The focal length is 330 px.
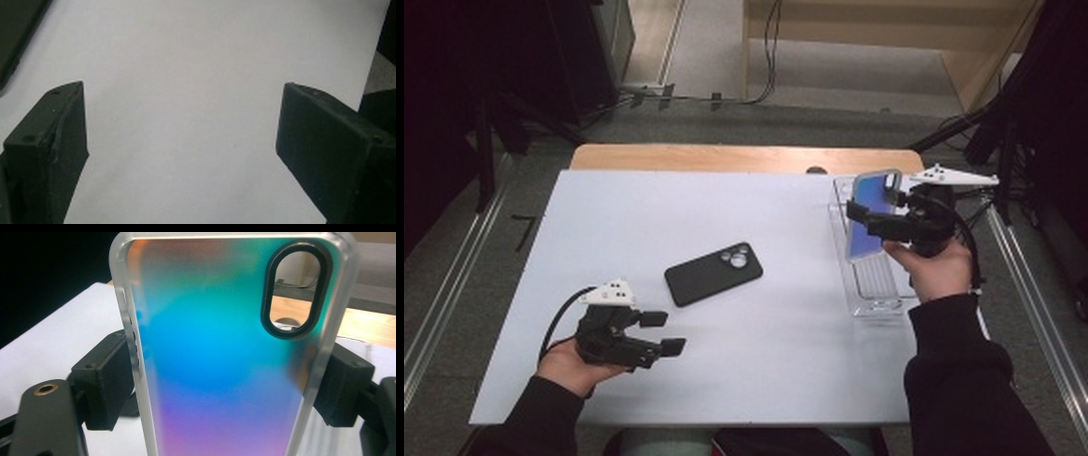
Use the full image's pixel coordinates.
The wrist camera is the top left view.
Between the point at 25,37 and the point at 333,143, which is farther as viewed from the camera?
the point at 25,37

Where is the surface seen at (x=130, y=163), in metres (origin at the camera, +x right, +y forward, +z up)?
(-0.035, 0.166, -0.026)

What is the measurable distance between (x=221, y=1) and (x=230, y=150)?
128mm

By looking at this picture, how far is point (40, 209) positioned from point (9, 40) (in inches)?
4.66

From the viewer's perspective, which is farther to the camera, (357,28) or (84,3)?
(357,28)

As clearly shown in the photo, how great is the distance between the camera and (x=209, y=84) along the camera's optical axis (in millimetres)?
216

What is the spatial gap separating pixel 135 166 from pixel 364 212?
4.34 inches

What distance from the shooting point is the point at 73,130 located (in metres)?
0.091

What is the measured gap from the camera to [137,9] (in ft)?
0.718

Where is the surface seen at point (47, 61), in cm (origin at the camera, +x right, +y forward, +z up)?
(-8.2, 17.0, 2.8)

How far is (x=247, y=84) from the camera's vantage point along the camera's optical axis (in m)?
0.232

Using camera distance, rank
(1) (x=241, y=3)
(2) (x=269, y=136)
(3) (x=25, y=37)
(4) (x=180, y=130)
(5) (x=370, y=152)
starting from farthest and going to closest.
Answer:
(1) (x=241, y=3) > (2) (x=269, y=136) > (4) (x=180, y=130) > (3) (x=25, y=37) > (5) (x=370, y=152)

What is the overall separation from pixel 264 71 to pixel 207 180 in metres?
0.102

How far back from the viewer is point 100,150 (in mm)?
161

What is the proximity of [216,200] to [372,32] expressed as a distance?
0.259 metres

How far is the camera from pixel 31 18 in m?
0.166

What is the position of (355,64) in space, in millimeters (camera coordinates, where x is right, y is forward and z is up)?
(133, 304, 41)

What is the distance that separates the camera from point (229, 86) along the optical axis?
0.733 feet

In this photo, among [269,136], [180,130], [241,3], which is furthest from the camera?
[241,3]

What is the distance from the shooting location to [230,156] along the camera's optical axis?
19.7cm

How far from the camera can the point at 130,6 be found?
0.217 metres

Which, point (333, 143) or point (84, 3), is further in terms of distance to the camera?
point (84, 3)

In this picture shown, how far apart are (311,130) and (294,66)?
0.592ft
